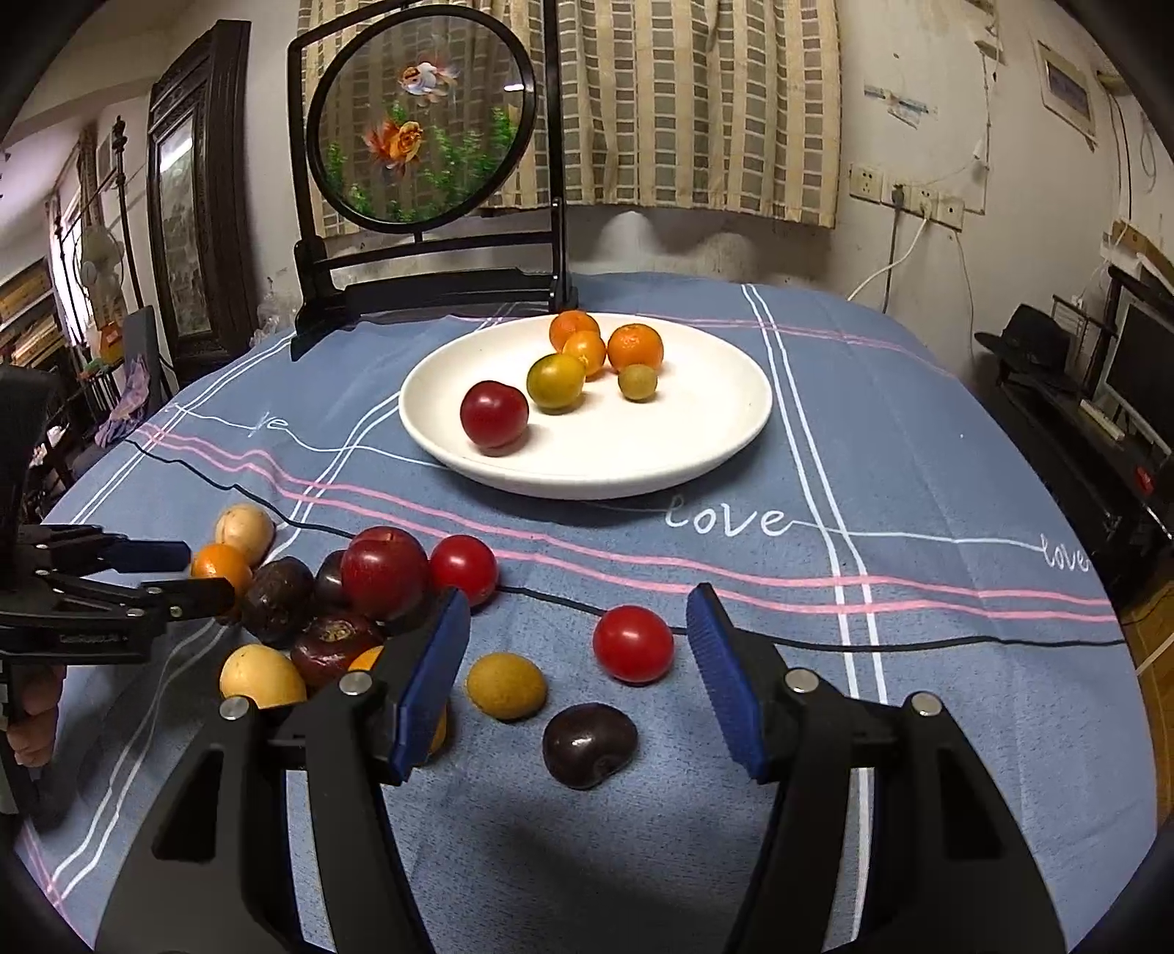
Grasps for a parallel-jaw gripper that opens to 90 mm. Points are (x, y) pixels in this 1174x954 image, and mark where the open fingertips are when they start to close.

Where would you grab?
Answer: [[484, 473], [543, 406]]

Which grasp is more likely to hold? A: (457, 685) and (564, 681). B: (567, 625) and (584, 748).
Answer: A

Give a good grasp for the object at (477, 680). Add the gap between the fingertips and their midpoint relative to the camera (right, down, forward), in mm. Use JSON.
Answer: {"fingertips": [[448, 717], [568, 664]], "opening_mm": 50, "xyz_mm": [-27, 79, 152]}

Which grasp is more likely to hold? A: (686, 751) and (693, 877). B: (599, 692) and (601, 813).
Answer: B

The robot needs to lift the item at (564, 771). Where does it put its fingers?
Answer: [[580, 691], [600, 814]]

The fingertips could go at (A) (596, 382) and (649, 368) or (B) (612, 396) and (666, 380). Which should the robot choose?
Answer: B

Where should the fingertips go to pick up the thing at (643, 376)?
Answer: [[610, 388], [663, 382]]

